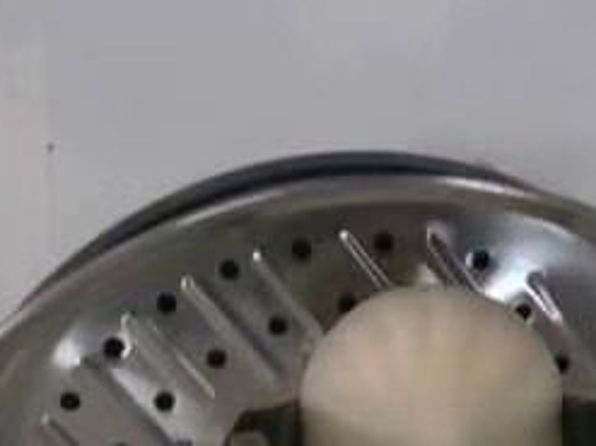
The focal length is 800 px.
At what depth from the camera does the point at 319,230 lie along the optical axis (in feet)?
0.885

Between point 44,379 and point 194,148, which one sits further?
point 194,148

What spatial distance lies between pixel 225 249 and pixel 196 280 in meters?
0.014

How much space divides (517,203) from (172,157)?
0.244 m

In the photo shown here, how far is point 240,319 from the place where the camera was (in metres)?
0.274

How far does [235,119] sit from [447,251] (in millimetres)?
174

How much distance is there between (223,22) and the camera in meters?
0.407

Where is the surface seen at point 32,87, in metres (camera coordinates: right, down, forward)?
(-0.126, -0.065, 0.407)

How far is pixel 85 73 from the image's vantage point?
40.7cm

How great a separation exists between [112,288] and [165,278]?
0.017m

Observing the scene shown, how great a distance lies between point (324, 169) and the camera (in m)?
0.228

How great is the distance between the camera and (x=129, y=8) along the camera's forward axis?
0.404 metres

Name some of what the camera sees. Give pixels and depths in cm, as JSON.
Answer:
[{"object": "perforated tray", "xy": [95, 442], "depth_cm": 27.8}]

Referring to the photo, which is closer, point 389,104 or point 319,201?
point 319,201

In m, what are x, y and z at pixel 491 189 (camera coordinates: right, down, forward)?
(0.050, -0.009, 0.201)

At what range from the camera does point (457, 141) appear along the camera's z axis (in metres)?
0.420

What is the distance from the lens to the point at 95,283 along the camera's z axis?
200 millimetres

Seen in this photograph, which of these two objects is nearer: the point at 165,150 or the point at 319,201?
the point at 319,201
